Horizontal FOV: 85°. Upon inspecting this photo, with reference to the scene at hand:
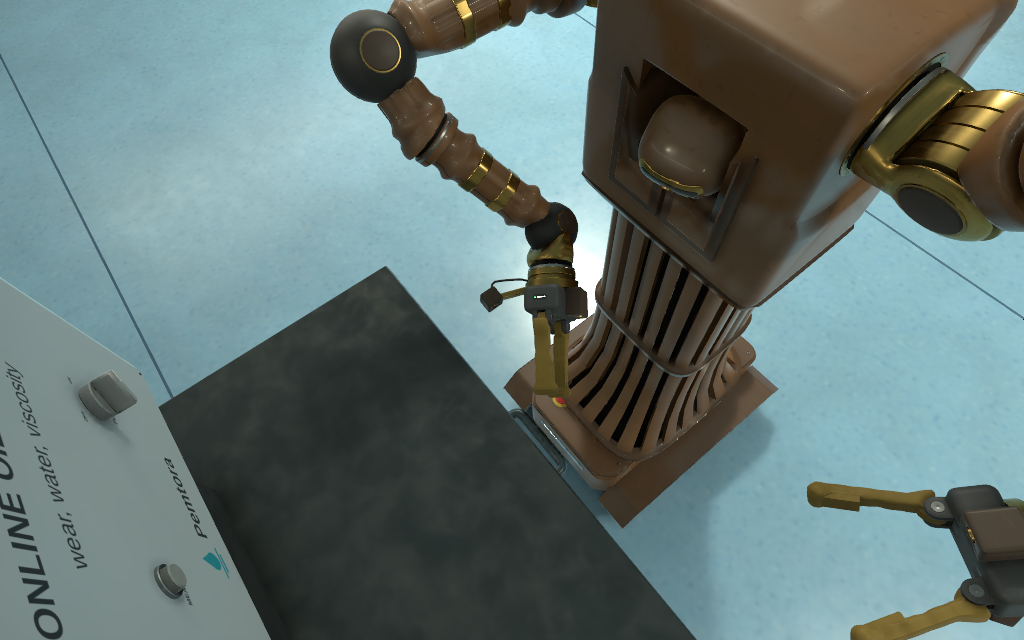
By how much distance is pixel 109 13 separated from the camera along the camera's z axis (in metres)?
2.605

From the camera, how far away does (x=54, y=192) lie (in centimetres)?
205.9

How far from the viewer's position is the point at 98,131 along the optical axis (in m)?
2.210

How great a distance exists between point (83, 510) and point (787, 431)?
5.070 ft

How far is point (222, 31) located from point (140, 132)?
0.648 meters

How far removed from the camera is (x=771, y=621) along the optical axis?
129.1 centimetres

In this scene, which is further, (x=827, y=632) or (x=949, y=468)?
(x=949, y=468)

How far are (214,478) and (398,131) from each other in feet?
1.534

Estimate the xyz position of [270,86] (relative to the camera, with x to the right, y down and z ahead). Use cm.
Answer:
(-98.8, -95.5, 229.9)

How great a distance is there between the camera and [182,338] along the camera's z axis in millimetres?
1730

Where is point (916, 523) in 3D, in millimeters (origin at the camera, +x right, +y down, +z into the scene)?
(993, 500, 1380)

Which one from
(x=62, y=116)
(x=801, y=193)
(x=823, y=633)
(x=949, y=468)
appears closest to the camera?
(x=801, y=193)

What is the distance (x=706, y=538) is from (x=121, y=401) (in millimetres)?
1316

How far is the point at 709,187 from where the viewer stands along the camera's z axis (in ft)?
2.040

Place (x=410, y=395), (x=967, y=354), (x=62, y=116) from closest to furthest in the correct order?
1. (x=410, y=395)
2. (x=967, y=354)
3. (x=62, y=116)

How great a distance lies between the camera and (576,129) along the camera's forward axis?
2.100 metres

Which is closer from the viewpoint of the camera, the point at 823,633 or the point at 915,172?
the point at 915,172

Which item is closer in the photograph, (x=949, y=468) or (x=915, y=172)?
(x=915, y=172)

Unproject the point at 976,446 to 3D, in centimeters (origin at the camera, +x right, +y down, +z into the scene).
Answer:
(121.1, 33.0, 146.5)

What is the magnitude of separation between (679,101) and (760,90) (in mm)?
116

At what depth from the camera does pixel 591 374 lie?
1.296 metres

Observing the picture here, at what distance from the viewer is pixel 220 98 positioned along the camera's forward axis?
227.5 cm

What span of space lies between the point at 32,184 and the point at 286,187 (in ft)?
3.180
